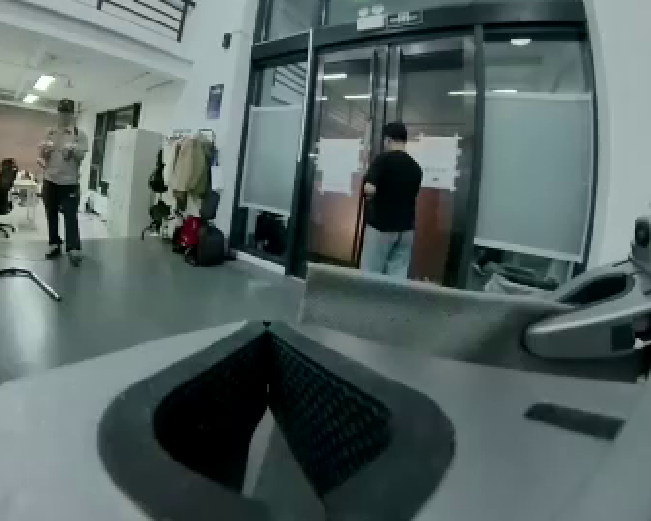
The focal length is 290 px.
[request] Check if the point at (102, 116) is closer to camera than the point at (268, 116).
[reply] No
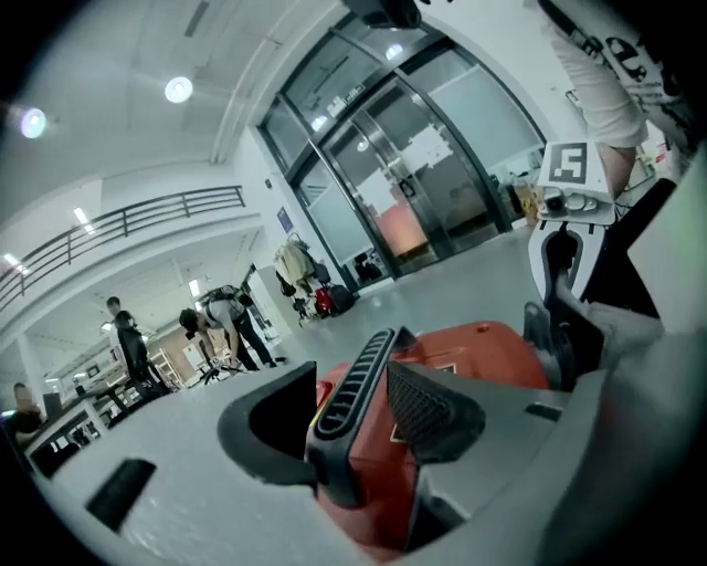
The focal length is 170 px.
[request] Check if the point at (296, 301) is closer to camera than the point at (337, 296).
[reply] No
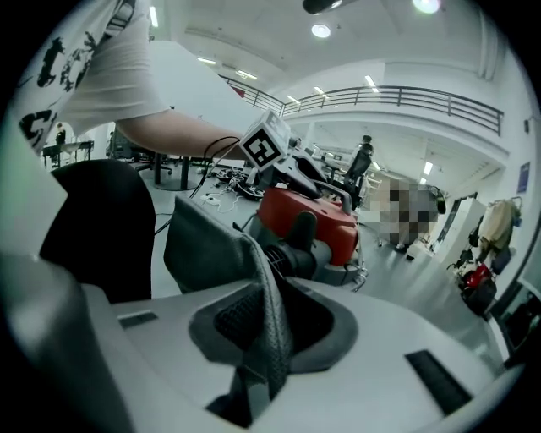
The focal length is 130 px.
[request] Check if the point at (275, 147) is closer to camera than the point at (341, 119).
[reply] Yes
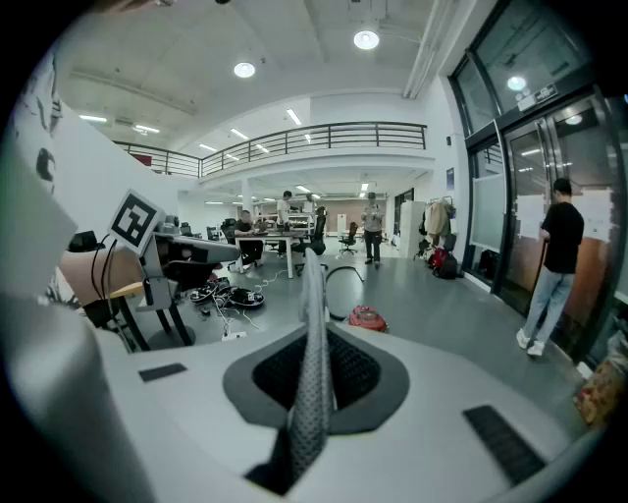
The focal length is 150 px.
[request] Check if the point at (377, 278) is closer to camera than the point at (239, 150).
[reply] Yes
